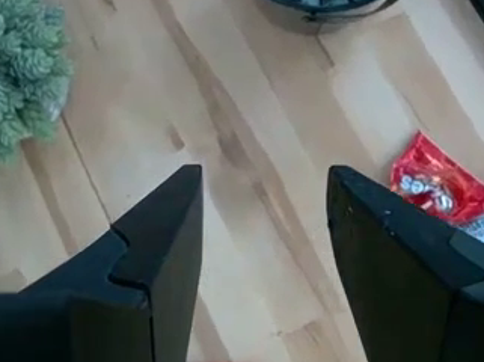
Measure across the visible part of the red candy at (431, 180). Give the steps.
True size ≈ 7.2 cm
Endpoints: (401, 156), (476, 216)
Apparent size = √((476 − 401)² + (216 − 156)²) = 96 px
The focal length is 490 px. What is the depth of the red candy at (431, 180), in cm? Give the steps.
Distance = focal length × true size ÷ apparent size = 490 × 7.2 ÷ 96 = 36.8 cm
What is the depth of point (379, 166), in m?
0.403
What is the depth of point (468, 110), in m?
0.402
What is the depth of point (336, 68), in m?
0.417
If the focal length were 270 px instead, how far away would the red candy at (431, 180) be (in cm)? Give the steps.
Distance = focal length × true size ÷ apparent size = 270 × 7.2 ÷ 96 = 20.2 cm
